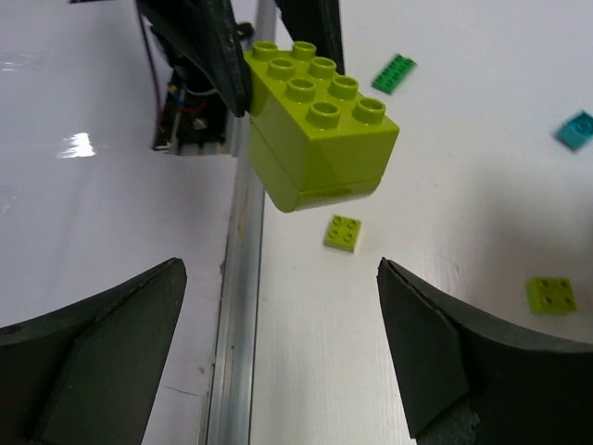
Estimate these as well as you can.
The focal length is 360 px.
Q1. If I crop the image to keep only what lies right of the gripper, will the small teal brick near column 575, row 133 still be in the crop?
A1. Yes.

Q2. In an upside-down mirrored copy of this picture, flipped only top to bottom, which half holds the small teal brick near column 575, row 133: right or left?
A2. Right.

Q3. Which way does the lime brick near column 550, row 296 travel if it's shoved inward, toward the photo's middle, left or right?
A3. Left.

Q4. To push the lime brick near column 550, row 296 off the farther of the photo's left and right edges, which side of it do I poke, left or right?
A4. Right.

